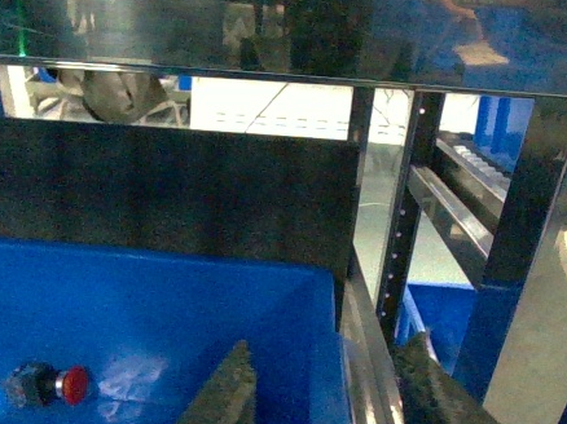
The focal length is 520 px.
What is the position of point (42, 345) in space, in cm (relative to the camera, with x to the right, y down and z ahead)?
(-24.3, 13.5, 51.5)

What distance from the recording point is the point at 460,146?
34.96 inches

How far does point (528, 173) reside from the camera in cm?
21.0

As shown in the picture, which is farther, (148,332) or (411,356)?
(148,332)

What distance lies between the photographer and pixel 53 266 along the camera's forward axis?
1.598 feet

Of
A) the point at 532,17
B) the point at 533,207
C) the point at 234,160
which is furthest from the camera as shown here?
the point at 234,160

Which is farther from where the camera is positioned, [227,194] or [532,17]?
[227,194]

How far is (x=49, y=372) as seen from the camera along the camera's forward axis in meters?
0.512

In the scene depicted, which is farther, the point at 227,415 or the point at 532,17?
the point at 532,17

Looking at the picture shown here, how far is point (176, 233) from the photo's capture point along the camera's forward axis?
0.487 meters

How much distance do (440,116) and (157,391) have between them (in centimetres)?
60.7

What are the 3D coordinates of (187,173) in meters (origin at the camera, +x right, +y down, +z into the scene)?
(-0.087, -0.034, 0.471)

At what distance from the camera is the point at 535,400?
9.70 inches

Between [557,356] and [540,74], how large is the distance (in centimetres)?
14.4

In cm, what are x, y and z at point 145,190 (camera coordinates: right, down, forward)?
(-12.6, -1.9, 47.8)

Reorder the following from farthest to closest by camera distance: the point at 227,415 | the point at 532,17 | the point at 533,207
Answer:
the point at 533,207, the point at 532,17, the point at 227,415

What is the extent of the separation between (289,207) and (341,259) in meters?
0.069

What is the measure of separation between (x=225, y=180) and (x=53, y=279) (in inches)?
7.57

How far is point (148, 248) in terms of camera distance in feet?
1.618

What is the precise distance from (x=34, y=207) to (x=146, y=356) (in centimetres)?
17.9

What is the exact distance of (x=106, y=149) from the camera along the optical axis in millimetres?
470

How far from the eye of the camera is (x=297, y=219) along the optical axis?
18.76 inches

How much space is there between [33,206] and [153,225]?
11.6 centimetres
